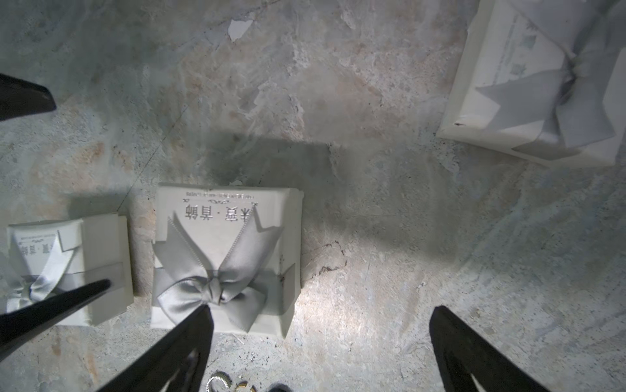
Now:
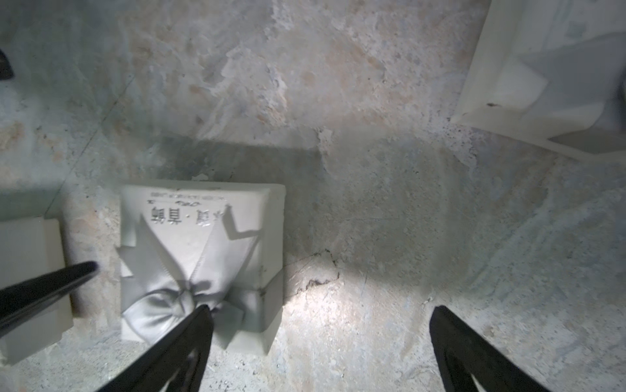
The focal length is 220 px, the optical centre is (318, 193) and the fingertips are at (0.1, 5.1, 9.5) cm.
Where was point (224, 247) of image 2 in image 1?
[250, 240]
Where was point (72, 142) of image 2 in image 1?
[139, 157]
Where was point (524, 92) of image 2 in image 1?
[482, 114]
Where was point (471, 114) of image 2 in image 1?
[447, 130]
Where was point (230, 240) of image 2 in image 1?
[255, 234]
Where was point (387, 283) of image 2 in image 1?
[387, 269]
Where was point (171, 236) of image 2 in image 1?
[203, 231]
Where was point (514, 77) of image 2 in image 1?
[474, 103]
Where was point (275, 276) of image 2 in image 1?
[293, 264]
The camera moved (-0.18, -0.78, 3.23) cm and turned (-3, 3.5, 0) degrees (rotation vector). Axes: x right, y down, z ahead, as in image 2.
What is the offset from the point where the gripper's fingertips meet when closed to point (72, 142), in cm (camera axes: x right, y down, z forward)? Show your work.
Same point in image 1: (139, 157)
Lens distortion: small
With the camera's turn undone = (139, 157) rotated by (3, -3.5, 0) degrees = (113, 143)
Disparity in x = 113 - 72 = 41 px
Pixels from centre = 113 - 318 = -205 px
Depth = (focal length * move right - pixels from centre * move ahead) / disparity = (220 * (-0.18) - (-205) * 3.23) / 41 = (-39.6 - (-662.15)) / 41 = 622.55 / 41 = 15.2 cm
Right of the camera ~ -17.0 cm
Down from the camera ~ -3.3 cm
From the fingertips = (right, down, depth) - fingertips = (-17.0, -3.3, 15.2) - (0.1, 5.1, 9.5) = (-17.1, -8.4, 5.7) cm
Between the fingers? no
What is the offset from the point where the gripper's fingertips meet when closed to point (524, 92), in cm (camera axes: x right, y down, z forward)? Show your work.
Same point in image 1: (482, 114)
Lens distortion: small
With the camera's turn undone = (482, 114) rotated by (3, -3.5, 0) degrees = (465, 104)
Disparity in x = 465 - 524 = -59 px
Pixels from centre = 465 - 318 = 147 px
Depth = (focal length * move right - pixels from centre * move ahead) / disparity = (220 * (-0.18) - 147 * 3.23) / (-59) = (-39.6 - 474.81) / (-59) = -514.41 / (-59) = 8.7 cm
Right of the camera ~ 8.2 cm
Down from the camera ~ -3.7 cm
From the fingertips = (right, down, depth) - fingertips = (8.2, -3.7, 8.7) - (0.1, 5.1, 9.5) = (8.1, -8.8, -0.8) cm
Between the fingers? no
